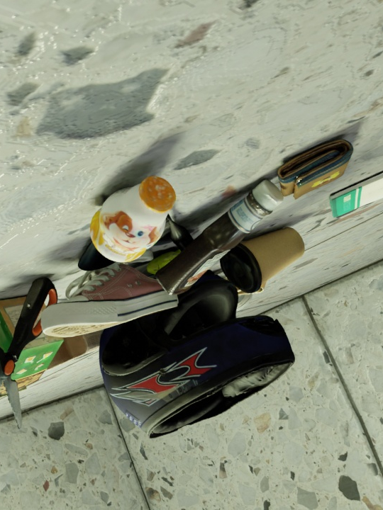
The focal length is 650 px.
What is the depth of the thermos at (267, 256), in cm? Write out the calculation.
Edges: (232, 284), (295, 229)
Real size across the view ≈ 14.4 cm
Apparent size = √((295 − 232)² + (284 − 229)²) = 84 px
Depth = focal length × real size / apparent size = 650 × 14.4 / 84 = 111.4 cm
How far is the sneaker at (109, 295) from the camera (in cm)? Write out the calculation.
Edges: (40, 323), (161, 284)
Real size across the view ≈ 17.0 cm
Apparent size = √((161 − 40)² + (323 − 284)²) = 127 px
Depth = focal length × real size / apparent size = 650 × 17.0 / 127 = 87.0 cm
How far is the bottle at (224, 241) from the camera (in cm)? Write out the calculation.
Edges: (161, 287), (278, 187)
Real size across the view ≈ 19.8 cm
Apparent size = √((278 − 161)² + (287 − 187)²) = 154 px
Depth = focal length × real size / apparent size = 650 × 19.8 / 154 = 83.6 cm
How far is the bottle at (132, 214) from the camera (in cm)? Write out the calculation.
Edges: (169, 182), (99, 252)
Real size across the view ≈ 9.5 cm
Apparent size = √((169 − 99)² + (252 − 182)²) = 99 px
Depth = focal length × real size / apparent size = 650 × 9.5 / 99 = 62.4 cm
